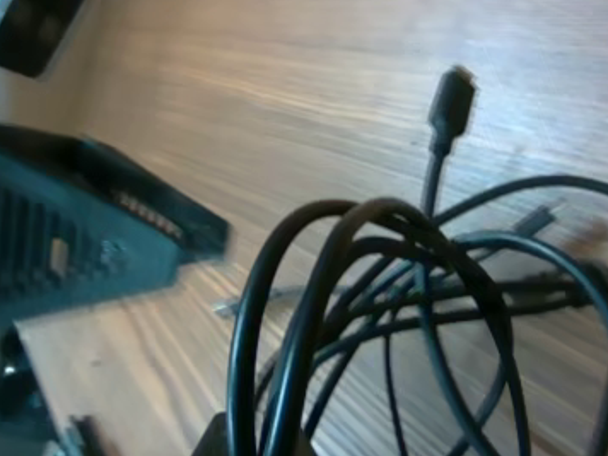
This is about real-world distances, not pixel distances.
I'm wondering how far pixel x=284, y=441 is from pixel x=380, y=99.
29.5 centimeters
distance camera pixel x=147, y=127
59.4 centimeters
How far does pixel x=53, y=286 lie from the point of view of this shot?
15.5 centimeters
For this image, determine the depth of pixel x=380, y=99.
34.3 centimeters
